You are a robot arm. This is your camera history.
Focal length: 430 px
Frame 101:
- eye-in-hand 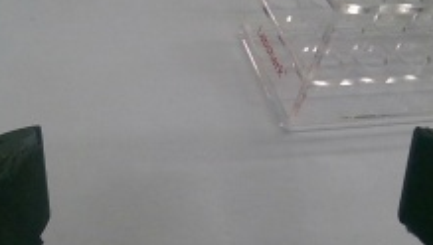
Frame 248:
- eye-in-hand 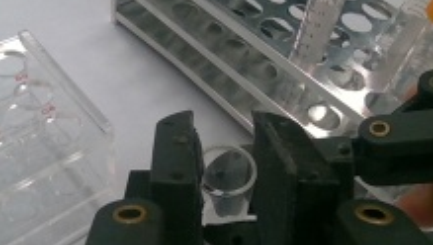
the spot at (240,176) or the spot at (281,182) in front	The spot at (281,182)
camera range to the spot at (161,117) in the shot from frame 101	208 mm
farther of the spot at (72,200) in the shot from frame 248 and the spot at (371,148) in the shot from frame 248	The spot at (72,200) in the shot from frame 248
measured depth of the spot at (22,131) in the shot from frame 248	170 mm
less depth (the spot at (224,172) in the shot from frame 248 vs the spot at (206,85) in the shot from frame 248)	The spot at (224,172) in the shot from frame 248
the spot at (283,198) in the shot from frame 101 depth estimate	188 mm
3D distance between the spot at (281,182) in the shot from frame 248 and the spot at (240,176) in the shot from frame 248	21 mm
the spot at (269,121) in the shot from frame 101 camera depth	219 mm
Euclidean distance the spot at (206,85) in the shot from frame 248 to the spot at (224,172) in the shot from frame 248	187 mm
